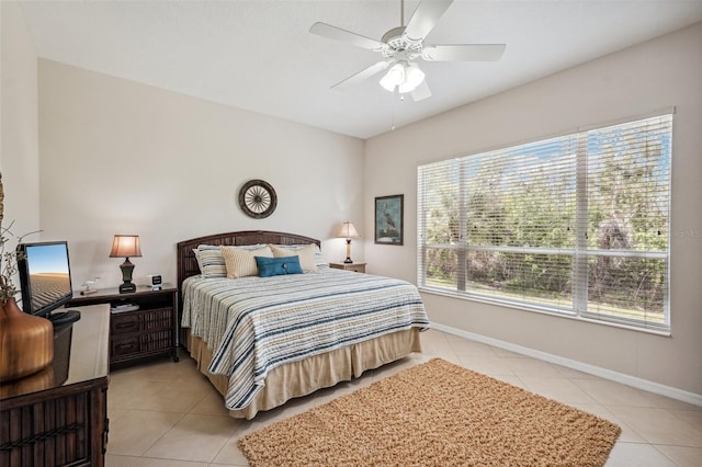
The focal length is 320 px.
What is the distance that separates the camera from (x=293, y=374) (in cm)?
230

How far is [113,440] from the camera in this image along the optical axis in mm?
1943

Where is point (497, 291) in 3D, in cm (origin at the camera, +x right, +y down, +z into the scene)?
(164, 64, 358)

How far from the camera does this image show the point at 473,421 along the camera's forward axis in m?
2.11

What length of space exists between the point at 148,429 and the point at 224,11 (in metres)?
2.83

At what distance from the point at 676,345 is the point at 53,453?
12.2 feet

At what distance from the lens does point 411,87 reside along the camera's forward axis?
224cm

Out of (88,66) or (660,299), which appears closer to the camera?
(660,299)

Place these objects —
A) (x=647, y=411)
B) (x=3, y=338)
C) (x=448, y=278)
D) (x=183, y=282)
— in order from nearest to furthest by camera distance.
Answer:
1. (x=3, y=338)
2. (x=647, y=411)
3. (x=183, y=282)
4. (x=448, y=278)

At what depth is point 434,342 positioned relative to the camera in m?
3.65

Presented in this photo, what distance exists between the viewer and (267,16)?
7.43 feet

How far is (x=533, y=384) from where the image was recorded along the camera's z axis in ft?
8.71

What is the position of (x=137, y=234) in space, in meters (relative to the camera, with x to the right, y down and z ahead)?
(-2.22, 0.01, 3.33)

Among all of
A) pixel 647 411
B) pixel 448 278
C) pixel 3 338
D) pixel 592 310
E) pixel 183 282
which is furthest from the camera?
pixel 448 278

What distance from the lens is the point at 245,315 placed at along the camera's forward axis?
83.4 inches

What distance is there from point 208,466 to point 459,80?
3632 millimetres

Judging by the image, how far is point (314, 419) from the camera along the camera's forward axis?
2133mm

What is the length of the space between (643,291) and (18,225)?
4.71 metres

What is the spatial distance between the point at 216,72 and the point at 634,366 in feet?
14.7

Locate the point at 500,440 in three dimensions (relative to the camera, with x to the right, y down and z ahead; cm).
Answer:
(90, 124, 192)

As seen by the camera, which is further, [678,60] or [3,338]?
[678,60]

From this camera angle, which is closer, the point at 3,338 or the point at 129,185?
the point at 3,338

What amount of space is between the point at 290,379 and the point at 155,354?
158 cm
